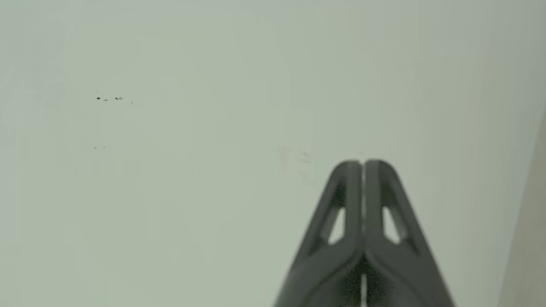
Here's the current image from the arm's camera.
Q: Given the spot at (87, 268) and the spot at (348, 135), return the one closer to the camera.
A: the spot at (348, 135)
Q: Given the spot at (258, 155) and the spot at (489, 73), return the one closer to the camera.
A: the spot at (489, 73)
